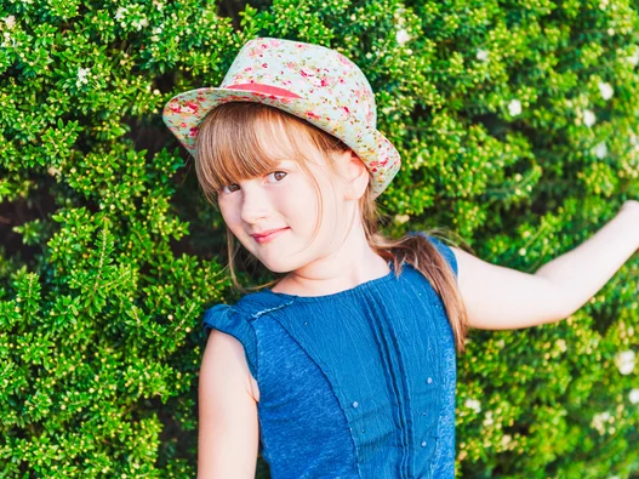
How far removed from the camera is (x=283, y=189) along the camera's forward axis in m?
2.16

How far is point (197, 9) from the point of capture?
249 cm

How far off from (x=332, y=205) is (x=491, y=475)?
150cm

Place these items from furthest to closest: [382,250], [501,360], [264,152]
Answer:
[501,360] > [382,250] > [264,152]

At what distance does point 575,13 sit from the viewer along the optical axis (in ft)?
9.98

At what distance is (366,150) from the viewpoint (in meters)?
2.29

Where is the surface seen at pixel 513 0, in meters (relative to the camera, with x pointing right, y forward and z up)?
(0.68, 2.96, 0.83)

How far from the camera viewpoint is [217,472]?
7.17ft

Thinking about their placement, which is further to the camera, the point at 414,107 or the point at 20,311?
the point at 414,107

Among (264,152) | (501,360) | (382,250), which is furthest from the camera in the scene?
(501,360)

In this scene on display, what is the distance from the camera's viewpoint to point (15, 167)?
8.03ft

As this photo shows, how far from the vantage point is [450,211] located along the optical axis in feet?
9.76

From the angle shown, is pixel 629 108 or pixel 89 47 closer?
pixel 89 47

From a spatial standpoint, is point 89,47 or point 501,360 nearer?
point 89,47

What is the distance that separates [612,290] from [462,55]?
107 centimetres

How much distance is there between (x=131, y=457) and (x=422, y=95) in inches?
57.1

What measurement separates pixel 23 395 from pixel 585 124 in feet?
7.00

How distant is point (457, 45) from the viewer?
114 inches

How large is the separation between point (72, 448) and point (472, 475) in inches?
59.1

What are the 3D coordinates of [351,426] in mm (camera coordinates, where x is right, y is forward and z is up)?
(82, 2213, -487)

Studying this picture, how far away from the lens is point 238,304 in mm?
2342

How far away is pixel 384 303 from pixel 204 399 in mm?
556

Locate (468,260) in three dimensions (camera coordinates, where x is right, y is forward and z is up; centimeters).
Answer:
(46, 264, -6)
